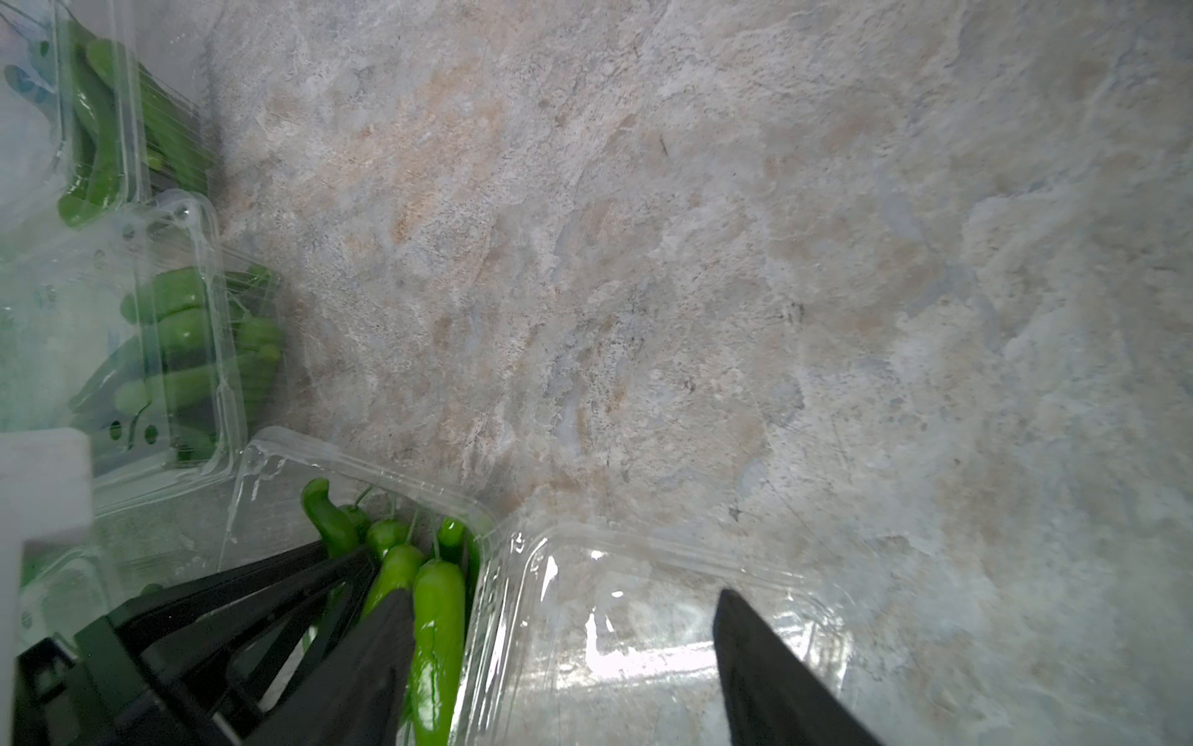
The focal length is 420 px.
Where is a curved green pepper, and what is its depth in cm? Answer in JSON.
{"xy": [333, 524], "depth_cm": 20.4}
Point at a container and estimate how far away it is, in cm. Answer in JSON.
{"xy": [118, 368], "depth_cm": 18.5}
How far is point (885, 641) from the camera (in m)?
0.164
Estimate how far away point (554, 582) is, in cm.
20.2
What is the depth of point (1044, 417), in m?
0.154
